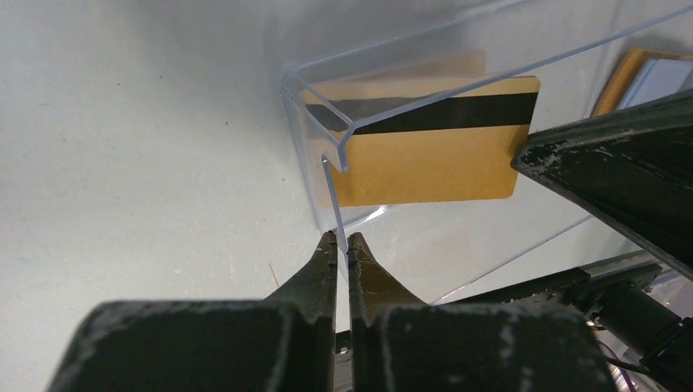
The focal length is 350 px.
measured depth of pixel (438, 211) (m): 0.22
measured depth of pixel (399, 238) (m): 0.22
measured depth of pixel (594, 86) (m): 0.22
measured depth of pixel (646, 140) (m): 0.11
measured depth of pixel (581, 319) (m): 0.03
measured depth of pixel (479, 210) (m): 0.24
